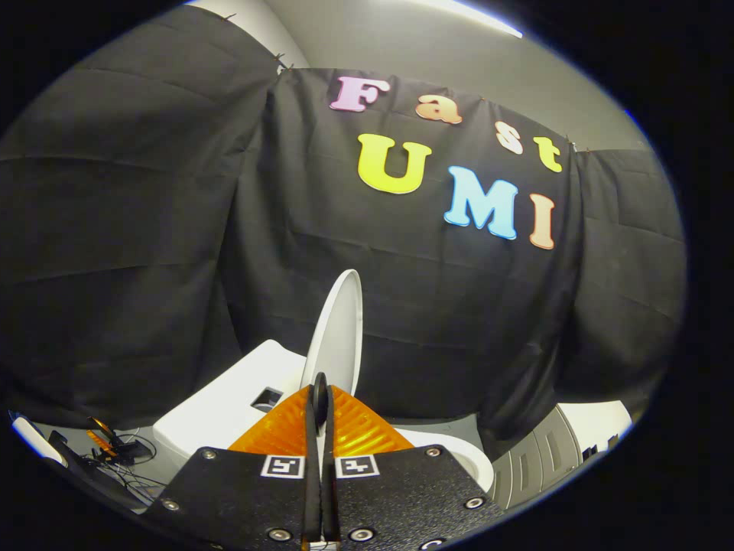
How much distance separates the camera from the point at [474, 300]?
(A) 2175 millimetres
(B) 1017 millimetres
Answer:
(B)
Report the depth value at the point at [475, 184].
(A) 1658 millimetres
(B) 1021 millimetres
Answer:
(B)
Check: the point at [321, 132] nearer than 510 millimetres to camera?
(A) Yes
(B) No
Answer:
(B)
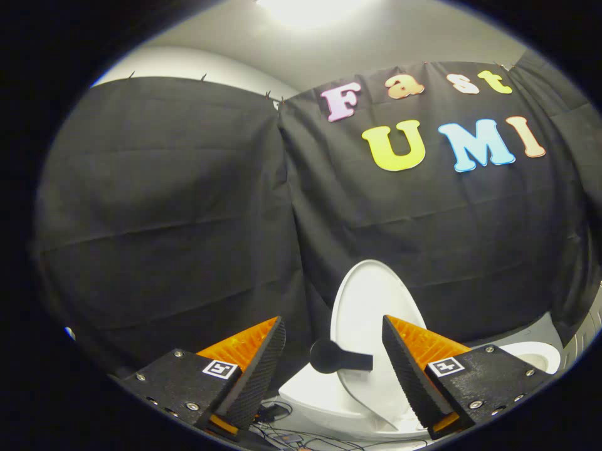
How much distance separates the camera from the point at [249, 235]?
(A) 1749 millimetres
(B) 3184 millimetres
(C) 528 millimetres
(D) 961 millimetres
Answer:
(D)
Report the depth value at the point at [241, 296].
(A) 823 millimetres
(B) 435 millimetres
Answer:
(A)
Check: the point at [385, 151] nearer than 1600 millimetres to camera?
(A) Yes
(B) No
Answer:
(A)
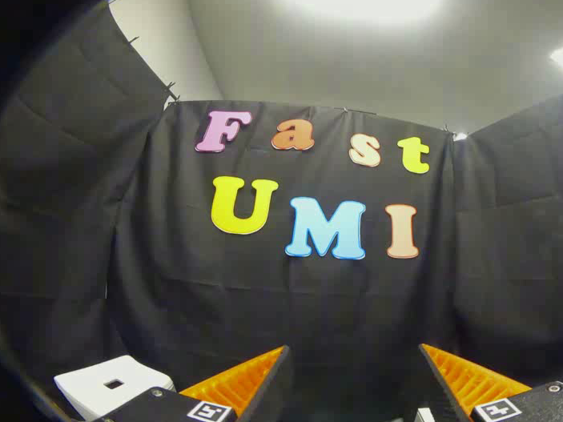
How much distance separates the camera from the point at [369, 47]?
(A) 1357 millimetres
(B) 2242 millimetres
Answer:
(B)
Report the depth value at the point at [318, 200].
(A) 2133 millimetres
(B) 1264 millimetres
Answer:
(B)
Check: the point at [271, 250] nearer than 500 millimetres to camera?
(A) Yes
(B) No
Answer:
(B)
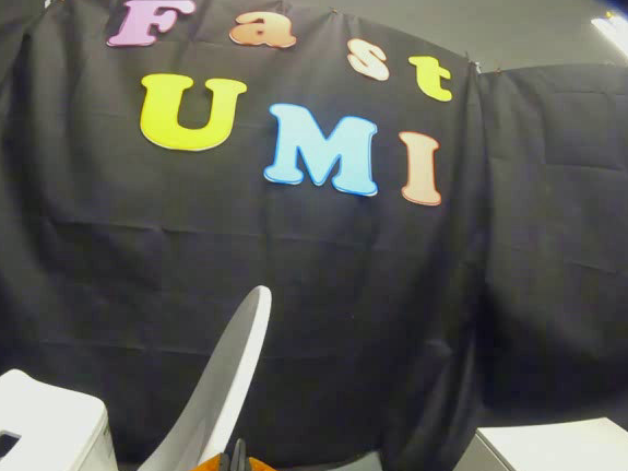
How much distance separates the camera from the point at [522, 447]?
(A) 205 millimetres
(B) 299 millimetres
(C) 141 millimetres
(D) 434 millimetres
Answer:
(D)
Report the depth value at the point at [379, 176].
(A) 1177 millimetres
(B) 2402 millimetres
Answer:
(A)
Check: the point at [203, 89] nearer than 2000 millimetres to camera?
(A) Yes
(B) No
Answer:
(A)
